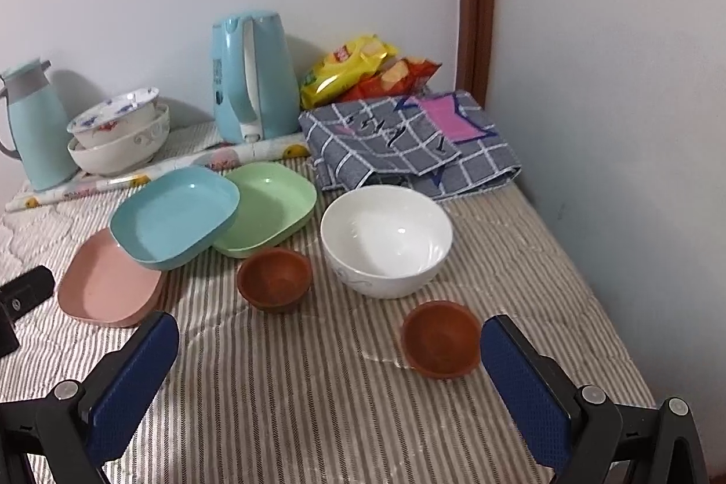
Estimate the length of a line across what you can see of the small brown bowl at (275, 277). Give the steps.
True size ≈ 7.1 cm
Edge pixels: (236, 280), (311, 280)
Size in the image = 311 - 236 = 75 px
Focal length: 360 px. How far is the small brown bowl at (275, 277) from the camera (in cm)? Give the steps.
Distance = focal length * true size / size in the image = 360 * 7.1 / 75 = 34.1 cm
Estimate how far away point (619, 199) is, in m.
0.367
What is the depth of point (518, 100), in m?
0.567
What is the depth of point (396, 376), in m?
0.273
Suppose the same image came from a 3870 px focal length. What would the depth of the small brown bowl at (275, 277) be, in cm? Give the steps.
Distance = focal length * true size / size in the image = 3870 * 7.1 / 75 = 366.4 cm
